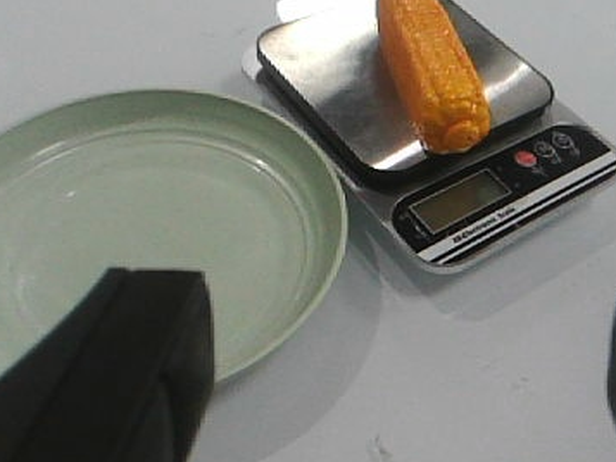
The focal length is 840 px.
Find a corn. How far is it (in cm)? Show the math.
Pixel: (433, 73)
Endpoints: (394, 80), (465, 48)
Apparent size = √((465 - 394)² + (80 - 48)²) = 78 px
Actual size ≈ 4.1 cm
Distance from the camera = focal length × actual size / apparent size = 840 × 4.1 / 78 = 44.2 cm
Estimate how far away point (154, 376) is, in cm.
8.9
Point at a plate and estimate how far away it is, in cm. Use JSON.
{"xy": [204, 183], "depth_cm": 45.5}
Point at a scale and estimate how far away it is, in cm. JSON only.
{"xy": [452, 209], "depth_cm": 43.5}
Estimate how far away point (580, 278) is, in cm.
44.2
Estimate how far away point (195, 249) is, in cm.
42.3
